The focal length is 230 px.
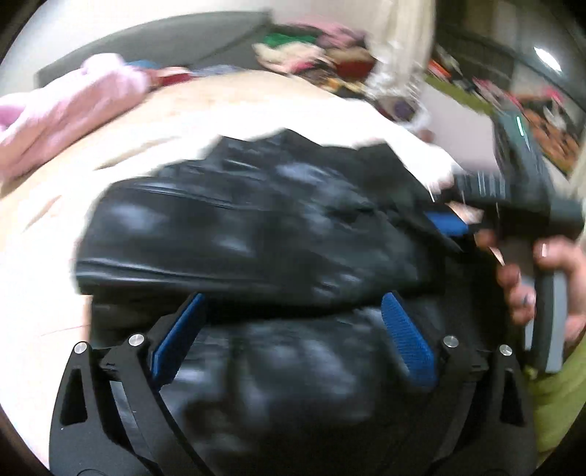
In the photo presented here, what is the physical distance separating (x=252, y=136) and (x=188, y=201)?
266mm

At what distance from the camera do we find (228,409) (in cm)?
11.2

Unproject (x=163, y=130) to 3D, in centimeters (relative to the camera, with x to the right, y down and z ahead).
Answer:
(-31.0, -25.0, 43.5)

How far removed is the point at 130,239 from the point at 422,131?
1.658m

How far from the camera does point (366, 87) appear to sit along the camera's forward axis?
1463 mm

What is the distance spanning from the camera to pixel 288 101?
0.694 metres

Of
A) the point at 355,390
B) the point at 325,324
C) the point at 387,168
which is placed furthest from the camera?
the point at 387,168

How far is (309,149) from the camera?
34.0 centimetres

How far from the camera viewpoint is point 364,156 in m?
0.319

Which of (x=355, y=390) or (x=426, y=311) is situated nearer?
(x=355, y=390)

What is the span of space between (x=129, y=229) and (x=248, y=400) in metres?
0.184

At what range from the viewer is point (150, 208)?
0.202 metres

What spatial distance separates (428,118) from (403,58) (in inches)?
22.43

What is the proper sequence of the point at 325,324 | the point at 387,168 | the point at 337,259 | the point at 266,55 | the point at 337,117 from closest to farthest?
the point at 325,324, the point at 337,259, the point at 387,168, the point at 337,117, the point at 266,55

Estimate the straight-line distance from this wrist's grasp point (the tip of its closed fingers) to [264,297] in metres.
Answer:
0.049

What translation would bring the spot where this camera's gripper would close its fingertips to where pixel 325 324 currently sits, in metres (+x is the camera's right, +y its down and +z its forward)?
(0.025, 0.036, 0.036)

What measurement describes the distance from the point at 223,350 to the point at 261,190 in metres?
0.168

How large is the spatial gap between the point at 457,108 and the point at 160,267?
78.01 inches

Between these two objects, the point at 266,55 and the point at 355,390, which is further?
the point at 266,55

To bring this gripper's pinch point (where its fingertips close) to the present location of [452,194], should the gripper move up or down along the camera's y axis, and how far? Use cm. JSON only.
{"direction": "up", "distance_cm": 6.4}

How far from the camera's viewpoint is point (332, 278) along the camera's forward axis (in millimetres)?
187

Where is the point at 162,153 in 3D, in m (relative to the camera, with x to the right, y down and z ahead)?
(-0.249, -0.155, 0.359)

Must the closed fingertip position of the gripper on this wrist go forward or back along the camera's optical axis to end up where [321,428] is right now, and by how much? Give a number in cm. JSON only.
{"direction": "back", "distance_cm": 2.1}

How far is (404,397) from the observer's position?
123 mm

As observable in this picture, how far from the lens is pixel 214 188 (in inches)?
9.34

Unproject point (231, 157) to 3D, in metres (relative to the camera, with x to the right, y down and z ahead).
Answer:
(-0.090, -0.112, 0.307)

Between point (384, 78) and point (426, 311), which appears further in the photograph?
point (384, 78)
